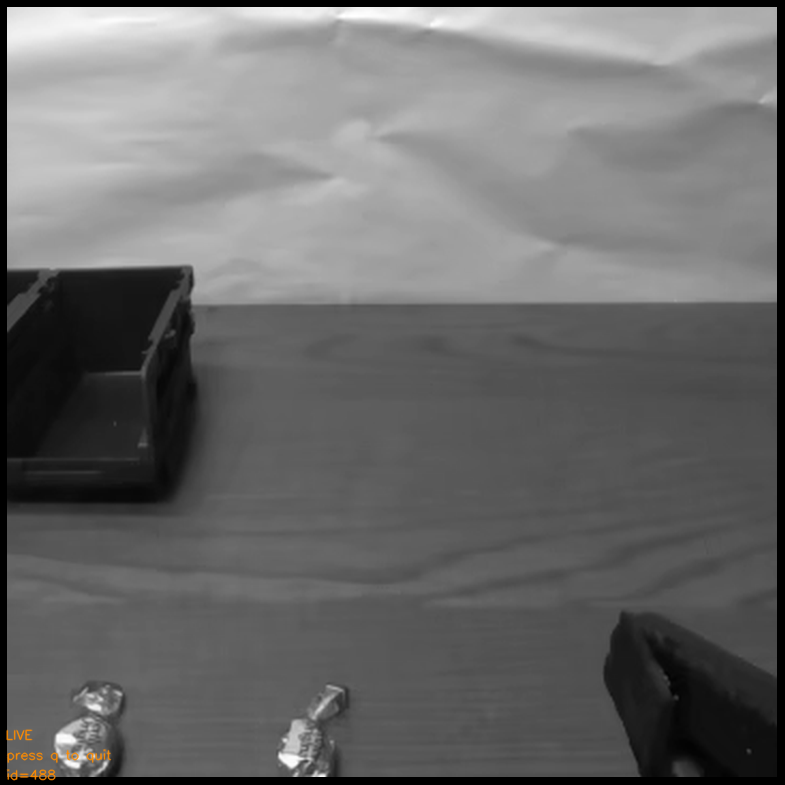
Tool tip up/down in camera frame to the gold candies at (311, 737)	down
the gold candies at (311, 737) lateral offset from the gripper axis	right: 0.006 meters
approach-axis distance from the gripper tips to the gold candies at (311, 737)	0.094 meters
